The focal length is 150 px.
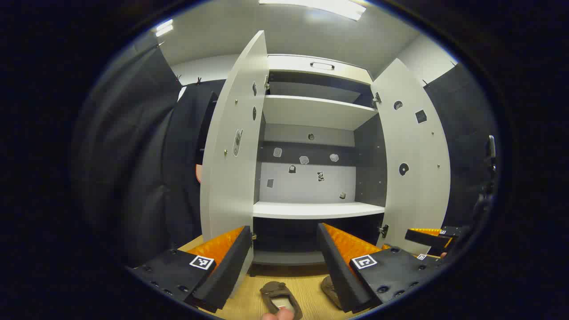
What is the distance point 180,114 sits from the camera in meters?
0.90

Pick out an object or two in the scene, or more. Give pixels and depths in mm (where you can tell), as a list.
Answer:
- brown shoe [279,298]
- white shoe cabinet [318,210]: 552 mm

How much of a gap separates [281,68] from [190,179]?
1037mm

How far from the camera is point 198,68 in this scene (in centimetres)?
113.5

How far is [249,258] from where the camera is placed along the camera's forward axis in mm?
380

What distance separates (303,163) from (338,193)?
0.30 meters

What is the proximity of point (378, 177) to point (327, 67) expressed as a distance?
2.195 ft

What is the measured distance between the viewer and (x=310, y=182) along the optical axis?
2.609ft

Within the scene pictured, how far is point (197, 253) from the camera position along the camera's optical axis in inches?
3.05

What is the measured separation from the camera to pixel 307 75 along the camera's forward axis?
58.1 centimetres

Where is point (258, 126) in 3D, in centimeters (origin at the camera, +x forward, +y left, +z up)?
(48.1, 9.2, 14.7)

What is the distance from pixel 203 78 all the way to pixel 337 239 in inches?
70.88

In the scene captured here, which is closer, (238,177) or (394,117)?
(238,177)

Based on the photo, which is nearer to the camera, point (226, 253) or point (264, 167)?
point (226, 253)

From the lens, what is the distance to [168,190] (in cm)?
77.5

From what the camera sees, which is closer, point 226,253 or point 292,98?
point 226,253

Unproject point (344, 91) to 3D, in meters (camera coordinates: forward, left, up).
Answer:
(0.671, -0.346, 0.465)

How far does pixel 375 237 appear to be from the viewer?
1.552ft
